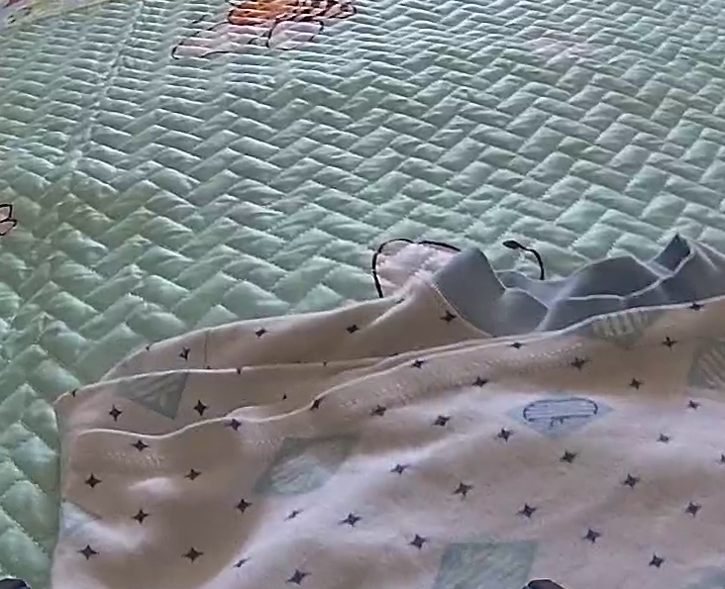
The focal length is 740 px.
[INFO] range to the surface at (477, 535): 20.5 cm.
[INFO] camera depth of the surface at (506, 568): 19.6 cm.
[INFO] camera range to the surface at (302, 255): 32.9 cm.
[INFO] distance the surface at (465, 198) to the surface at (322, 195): 7.0 cm.
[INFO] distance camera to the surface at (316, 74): 45.9 cm.
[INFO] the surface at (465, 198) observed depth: 35.7 cm.
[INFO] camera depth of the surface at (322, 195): 36.6 cm.
